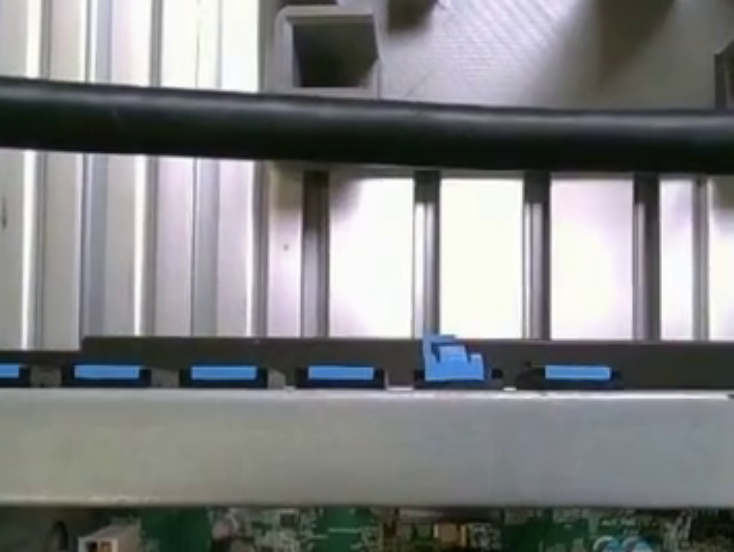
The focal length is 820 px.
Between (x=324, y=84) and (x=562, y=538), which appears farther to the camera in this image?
(x=324, y=84)

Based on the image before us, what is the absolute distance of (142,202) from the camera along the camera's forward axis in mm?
297

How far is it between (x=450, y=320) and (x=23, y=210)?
156 mm

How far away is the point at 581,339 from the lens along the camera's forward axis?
0.28 metres

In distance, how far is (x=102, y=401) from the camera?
11.7cm

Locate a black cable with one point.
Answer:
(413, 131)

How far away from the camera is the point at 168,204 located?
0.30 meters

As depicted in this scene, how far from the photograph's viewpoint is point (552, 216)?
0.961 ft

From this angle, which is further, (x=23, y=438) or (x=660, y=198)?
(x=660, y=198)

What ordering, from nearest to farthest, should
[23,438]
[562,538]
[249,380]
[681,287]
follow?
[23,438], [249,380], [562,538], [681,287]

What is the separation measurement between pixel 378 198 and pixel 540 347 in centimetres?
7.8

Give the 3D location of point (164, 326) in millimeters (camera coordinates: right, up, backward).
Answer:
(-70, -18, -289)

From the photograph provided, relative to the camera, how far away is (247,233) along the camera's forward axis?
29.5 cm

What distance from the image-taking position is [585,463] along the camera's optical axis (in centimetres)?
11.3

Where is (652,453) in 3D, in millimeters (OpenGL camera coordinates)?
(41, -25, -113)

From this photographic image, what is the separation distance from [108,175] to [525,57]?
0.15m

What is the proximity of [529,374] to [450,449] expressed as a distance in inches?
1.25

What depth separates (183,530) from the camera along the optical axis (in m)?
0.26
